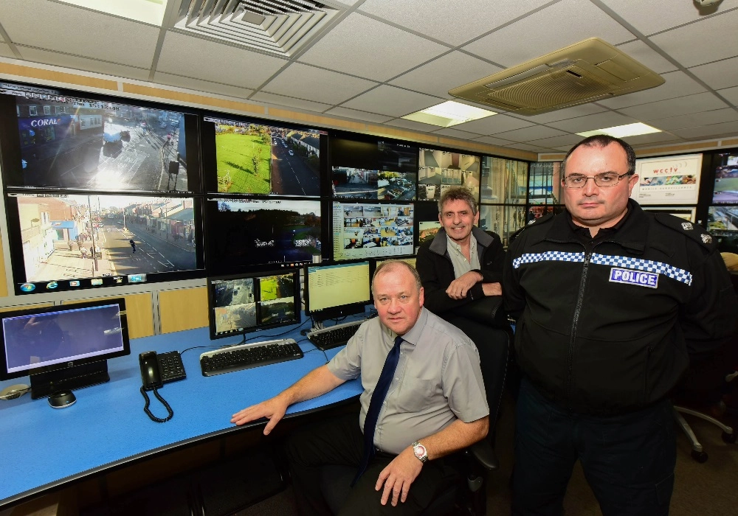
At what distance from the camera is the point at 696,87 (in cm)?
252

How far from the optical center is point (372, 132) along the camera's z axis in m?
3.72

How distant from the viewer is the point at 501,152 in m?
4.97

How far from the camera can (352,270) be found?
2422mm

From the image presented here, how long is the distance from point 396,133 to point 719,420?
3.69m

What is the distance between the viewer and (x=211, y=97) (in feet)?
9.16

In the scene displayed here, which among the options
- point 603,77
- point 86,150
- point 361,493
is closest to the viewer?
point 361,493

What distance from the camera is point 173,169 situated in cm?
269

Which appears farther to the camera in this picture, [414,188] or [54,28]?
[414,188]

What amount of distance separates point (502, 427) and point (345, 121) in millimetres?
3037

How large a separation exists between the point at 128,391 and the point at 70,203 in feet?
5.14

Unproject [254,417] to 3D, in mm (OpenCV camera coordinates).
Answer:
(-447, 627, 1388)

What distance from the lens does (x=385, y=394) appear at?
1.45 metres

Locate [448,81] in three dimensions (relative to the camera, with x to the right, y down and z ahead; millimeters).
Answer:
(549, -1223, 2447)

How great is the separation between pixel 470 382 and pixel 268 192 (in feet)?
7.90

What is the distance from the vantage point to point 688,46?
1.91m

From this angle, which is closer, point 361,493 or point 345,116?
point 361,493

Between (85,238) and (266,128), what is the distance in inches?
62.7

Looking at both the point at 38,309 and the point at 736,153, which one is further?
the point at 736,153

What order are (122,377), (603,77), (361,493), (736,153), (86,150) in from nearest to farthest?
(361,493), (122,377), (603,77), (86,150), (736,153)

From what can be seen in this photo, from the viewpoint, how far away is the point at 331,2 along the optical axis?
1547mm

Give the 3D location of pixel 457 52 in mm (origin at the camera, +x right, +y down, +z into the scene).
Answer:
(506, -1170, 2014)

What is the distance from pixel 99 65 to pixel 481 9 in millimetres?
2304
